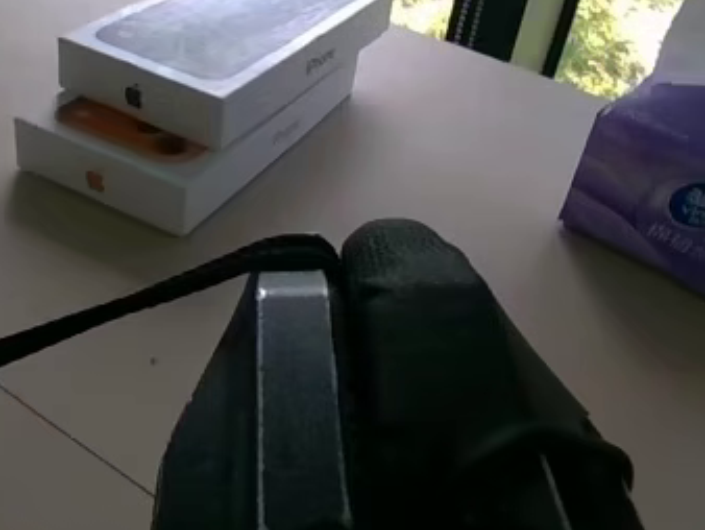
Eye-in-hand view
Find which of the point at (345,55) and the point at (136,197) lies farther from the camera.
the point at (345,55)
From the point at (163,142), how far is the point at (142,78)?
about 0.030 metres
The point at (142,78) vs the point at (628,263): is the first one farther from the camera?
no
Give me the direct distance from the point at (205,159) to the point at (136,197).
about 0.036 metres
